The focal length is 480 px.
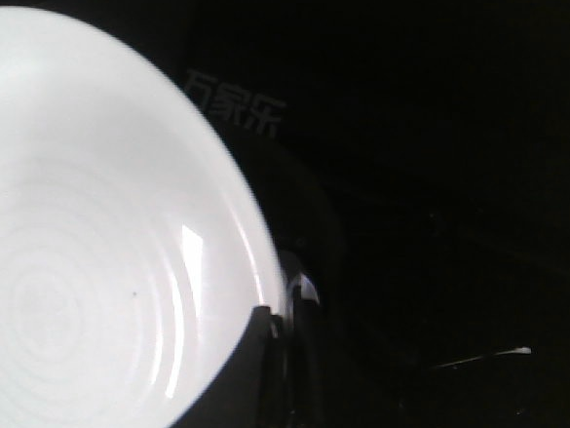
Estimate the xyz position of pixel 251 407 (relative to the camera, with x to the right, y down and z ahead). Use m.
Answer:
(-0.005, 0.029, 0.073)

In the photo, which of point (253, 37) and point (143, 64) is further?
point (253, 37)

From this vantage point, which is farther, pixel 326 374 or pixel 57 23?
pixel 57 23

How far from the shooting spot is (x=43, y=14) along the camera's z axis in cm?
12.7

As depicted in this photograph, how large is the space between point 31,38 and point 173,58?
2.71 inches

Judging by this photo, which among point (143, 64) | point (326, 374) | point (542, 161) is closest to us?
point (326, 374)

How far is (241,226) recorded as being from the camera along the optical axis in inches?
4.82

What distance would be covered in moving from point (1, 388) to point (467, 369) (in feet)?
0.50

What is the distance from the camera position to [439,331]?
0.17 m

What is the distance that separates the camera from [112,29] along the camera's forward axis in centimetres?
20.0

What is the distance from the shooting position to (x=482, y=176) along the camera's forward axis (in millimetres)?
170

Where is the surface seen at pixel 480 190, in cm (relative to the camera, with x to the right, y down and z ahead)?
(6.9, -0.8, 17.1)

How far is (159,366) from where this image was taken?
13.5 cm

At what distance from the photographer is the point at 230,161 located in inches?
4.78

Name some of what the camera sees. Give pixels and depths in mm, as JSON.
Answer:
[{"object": "plate", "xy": [87, 261], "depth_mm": 137}]

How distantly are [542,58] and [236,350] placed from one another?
0.481ft

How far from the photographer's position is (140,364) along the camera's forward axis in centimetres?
13.6

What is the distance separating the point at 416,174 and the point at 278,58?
0.07 metres
